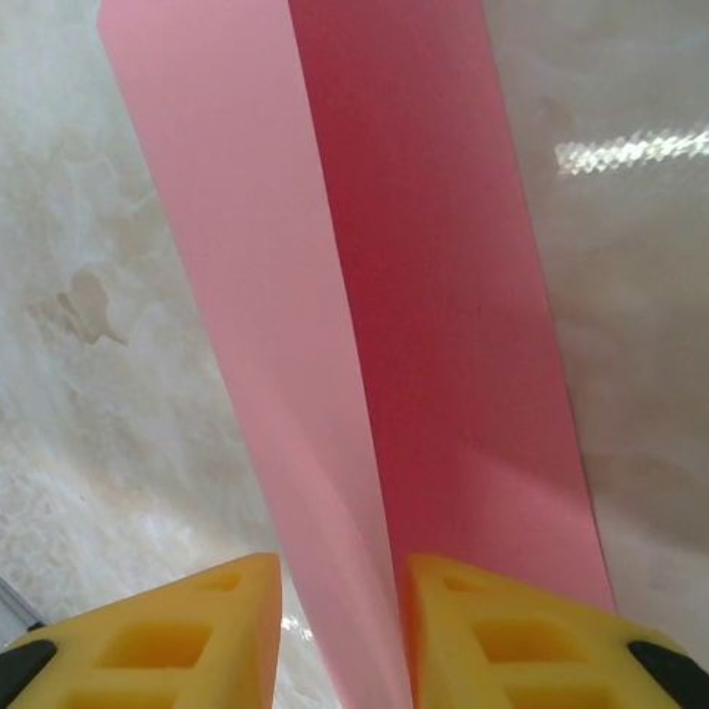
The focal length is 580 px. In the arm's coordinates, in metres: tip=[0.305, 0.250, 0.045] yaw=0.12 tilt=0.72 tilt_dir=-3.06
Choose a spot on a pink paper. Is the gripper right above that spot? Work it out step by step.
Pink paper: at (210, 77)
Spot straight below the gripper: (445, 491)
Offset right in the image ≈ -0.059 m
Offset up in the image ≈ 0.075 m
Image right, in the arm's axes = (cos(yaw), sin(yaw)) = (cos(0.12), sin(0.12)) = (0.993, 0.120)
Image up, in the arm's axes = (-sin(yaw), cos(yaw)) = (-0.120, 0.993)
Move = offset right * image right + offset up * image up = -0.059 * (0.993, 0.120) + 0.075 * (-0.120, 0.993) = (-0.068, 0.067) m
Target = tip + move = (0.305, 0.250) + (-0.068, 0.067) = (0.237, 0.317) m
Length of the move = sqrt((-0.068)^2 + 0.067^2) = 0.095 m
Lined up (within 0.02 m)? 0.095 >= 0.02, so no
